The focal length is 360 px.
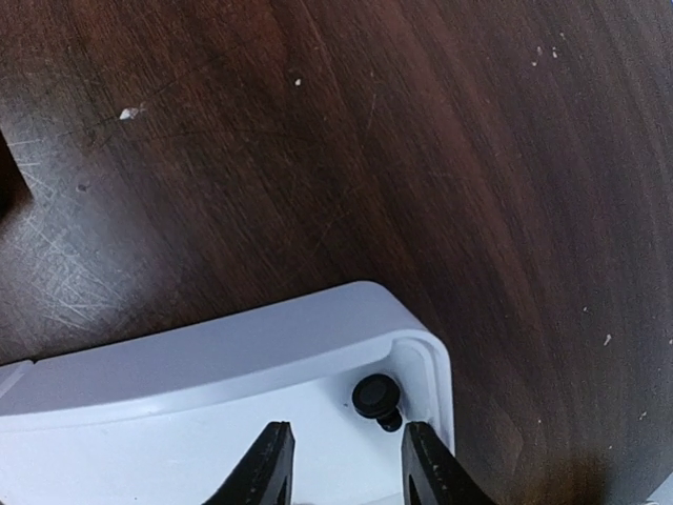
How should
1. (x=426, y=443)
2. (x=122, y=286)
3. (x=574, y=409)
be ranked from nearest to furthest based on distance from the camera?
(x=426, y=443) < (x=122, y=286) < (x=574, y=409)

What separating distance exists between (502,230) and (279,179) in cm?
7.8

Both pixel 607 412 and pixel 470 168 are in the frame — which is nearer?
pixel 470 168

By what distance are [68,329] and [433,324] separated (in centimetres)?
13.0

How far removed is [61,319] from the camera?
9.7 cm

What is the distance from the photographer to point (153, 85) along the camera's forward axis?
0.089 meters

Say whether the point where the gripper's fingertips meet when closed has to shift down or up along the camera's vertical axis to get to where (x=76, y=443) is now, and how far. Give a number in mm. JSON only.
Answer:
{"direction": "down", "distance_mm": 25}

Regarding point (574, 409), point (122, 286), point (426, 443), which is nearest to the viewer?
point (426, 443)

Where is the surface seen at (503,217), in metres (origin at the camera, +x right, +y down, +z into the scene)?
(0.057, -0.012, 0.117)

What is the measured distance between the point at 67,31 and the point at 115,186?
5.9 centimetres

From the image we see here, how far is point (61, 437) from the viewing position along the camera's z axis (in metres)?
0.101

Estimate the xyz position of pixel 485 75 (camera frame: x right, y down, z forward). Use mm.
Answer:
(49, -60, 105)

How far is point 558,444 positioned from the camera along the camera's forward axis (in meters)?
0.155

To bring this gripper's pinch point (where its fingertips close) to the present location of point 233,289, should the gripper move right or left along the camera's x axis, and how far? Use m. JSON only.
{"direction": "left", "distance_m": 0.035}

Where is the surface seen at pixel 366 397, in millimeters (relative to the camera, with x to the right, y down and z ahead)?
(8, 47, 107)

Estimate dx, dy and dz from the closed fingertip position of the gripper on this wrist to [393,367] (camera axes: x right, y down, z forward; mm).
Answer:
(14, -19, 10)

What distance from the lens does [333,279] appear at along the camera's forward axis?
111mm

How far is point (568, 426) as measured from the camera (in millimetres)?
153

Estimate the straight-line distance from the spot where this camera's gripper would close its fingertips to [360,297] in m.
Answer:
0.042

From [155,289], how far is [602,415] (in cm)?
23.9

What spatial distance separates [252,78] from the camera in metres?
0.094

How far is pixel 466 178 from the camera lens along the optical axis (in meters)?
0.112

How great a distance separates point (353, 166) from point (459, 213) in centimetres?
3.8

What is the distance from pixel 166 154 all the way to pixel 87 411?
75mm

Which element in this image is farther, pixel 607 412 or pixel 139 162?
pixel 607 412

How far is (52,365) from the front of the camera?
0.301 ft

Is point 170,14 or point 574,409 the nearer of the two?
point 170,14
